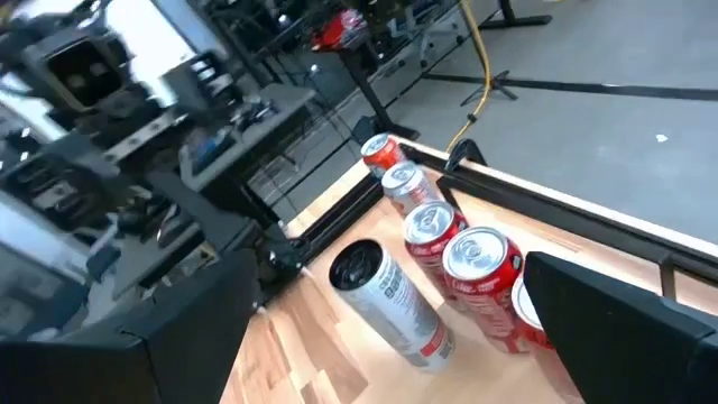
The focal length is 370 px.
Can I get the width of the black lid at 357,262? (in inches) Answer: ~2.1 inches
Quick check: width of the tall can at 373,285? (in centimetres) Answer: ~5.2 centimetres
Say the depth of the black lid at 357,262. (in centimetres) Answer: ~31.8 centimetres
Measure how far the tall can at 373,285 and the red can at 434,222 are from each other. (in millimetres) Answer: ~92 millimetres
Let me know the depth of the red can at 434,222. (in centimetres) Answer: ~34.9 centimetres
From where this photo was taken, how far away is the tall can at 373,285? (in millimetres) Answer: ~298 millimetres
